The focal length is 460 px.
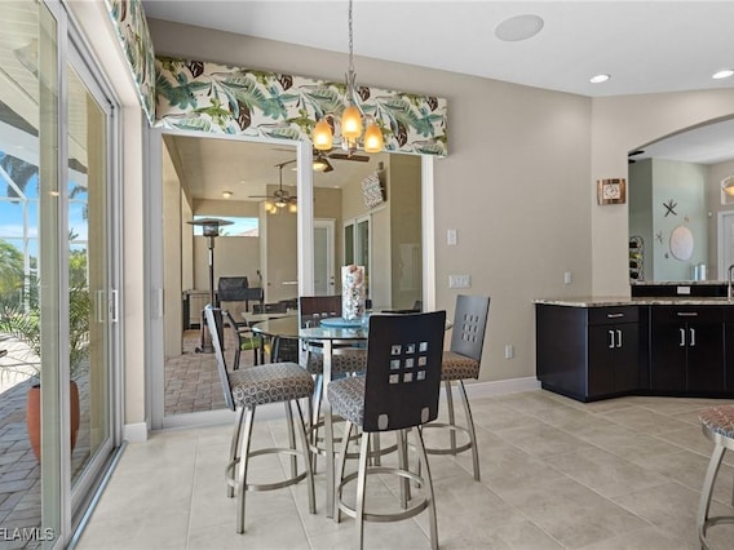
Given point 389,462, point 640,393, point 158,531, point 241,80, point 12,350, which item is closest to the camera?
point 12,350

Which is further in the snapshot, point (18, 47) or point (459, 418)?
point (459, 418)

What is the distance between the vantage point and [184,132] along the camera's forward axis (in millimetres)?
3343

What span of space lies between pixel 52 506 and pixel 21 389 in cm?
58

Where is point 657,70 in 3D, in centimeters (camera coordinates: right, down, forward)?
(249, -175, 392)

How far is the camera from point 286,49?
3558 millimetres

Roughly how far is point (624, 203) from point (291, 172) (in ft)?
10.6

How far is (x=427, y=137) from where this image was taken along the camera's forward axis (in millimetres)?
3883

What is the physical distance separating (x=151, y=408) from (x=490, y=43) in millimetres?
3660

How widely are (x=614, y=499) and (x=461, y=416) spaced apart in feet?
4.64

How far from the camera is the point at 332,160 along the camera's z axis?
13.1 feet

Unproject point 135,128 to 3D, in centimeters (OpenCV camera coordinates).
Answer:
(-154, -97, 312)

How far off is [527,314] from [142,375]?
3.25m

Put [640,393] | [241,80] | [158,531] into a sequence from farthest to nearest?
[640,393] → [241,80] → [158,531]

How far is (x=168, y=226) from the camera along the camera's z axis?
346 centimetres

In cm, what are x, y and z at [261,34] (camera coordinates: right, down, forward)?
(-77, -176, 342)

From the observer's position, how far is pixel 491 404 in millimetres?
3904

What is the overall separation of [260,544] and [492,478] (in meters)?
1.26

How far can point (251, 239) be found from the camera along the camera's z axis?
12.0 feet

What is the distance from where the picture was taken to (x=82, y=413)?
245cm

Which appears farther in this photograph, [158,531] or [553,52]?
[553,52]

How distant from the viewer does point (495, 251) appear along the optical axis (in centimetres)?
423

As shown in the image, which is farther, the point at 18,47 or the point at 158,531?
the point at 158,531
